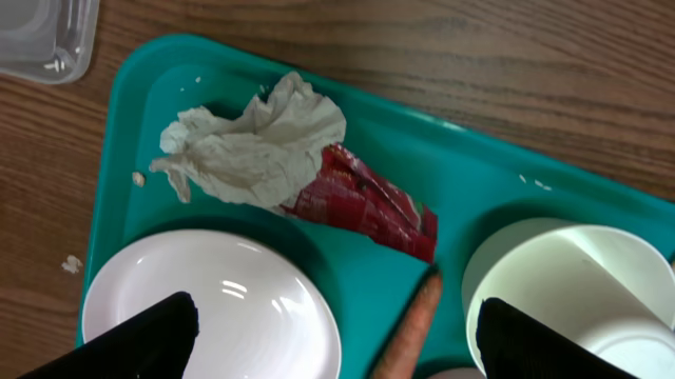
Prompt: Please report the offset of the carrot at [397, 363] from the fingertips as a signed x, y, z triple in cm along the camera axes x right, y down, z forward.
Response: 4.2, 8.9, 14.6

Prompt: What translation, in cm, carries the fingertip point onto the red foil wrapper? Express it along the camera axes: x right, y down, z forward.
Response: 0.8, -2.8, 11.8

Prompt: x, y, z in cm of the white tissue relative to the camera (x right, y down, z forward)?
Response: -4.7, -1.8, 18.2

